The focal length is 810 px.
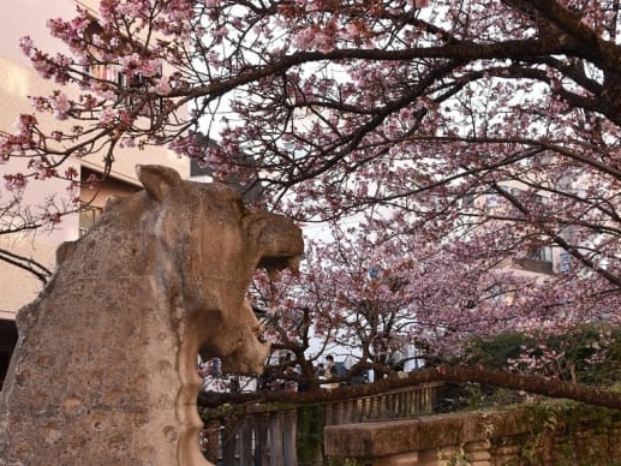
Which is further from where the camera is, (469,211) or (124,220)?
(469,211)

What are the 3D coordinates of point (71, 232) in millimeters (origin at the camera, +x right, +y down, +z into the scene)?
(-5073, -13, 17136)

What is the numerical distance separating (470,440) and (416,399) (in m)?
8.45

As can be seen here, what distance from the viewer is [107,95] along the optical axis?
16.3 ft

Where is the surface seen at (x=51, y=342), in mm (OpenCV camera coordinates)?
(-956, 405, 2976)

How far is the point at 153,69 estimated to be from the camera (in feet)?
15.9

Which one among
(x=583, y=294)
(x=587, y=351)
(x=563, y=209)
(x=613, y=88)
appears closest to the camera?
(x=613, y=88)

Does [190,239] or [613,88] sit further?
[613,88]

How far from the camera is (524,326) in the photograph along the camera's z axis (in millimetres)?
13341

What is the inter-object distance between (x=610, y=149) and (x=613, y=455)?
9.49 feet

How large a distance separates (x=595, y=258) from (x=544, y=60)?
10.7 ft

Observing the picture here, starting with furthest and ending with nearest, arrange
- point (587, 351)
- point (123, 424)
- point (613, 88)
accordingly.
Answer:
point (587, 351) > point (613, 88) > point (123, 424)

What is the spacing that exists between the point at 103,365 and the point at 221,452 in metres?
5.22

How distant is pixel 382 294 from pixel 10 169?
743cm

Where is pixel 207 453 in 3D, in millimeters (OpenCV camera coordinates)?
(-963, 2055, 7521)

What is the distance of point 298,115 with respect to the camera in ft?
25.5

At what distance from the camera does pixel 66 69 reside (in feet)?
16.5

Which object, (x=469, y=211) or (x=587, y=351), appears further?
(x=587, y=351)

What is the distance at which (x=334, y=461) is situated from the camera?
734cm

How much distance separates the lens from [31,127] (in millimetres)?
4770

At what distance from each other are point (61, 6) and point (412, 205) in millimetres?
10272

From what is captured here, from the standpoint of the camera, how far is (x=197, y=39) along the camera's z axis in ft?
20.3

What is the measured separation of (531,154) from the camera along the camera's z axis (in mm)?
6343
